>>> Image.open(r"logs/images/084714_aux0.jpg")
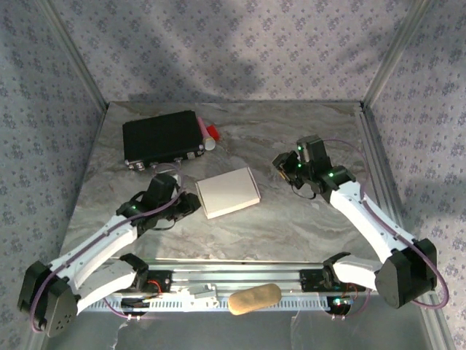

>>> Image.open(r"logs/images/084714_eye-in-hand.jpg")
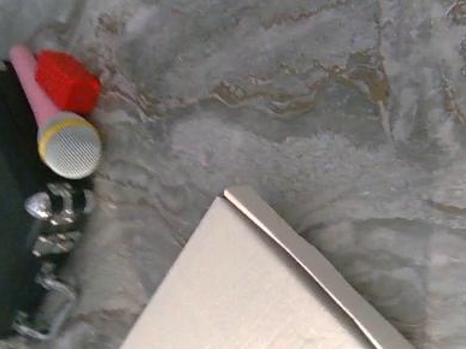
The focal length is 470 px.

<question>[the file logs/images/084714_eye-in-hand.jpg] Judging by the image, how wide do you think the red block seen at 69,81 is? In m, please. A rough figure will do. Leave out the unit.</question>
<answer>0.04</answer>
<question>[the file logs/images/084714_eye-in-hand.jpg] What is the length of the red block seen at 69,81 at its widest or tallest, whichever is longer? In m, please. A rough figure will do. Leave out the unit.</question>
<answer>0.07</answer>
